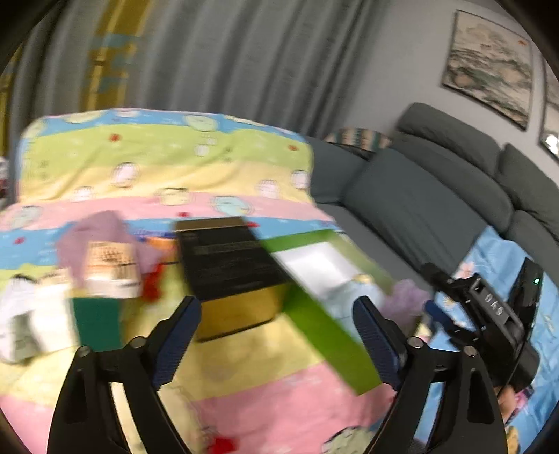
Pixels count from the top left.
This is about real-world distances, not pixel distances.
Q: The spot at pixel column 158, row 240 and the spot at pixel column 420, row 132: distance?
A: 43.3 inches
Q: Can you tell how far the spot at pixel column 420, row 132 is from the camera?
A: 29.9 inches
Q: What's the depth to the spot at pixel column 163, row 282?
A: 11.6 inches
Q: camera to the spot at pixel column 211, row 367 distance pls
A: 8.6 inches
